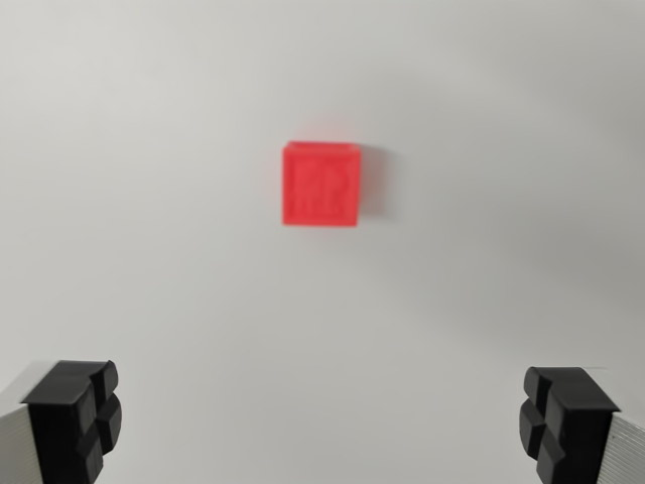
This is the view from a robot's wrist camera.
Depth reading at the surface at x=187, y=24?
14.7 inches
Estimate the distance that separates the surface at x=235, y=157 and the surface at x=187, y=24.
3.9 inches
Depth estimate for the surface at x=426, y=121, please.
15.5 inches
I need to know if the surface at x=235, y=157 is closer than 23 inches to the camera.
Yes
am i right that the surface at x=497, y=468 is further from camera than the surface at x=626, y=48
Yes
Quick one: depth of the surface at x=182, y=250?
16.5 inches
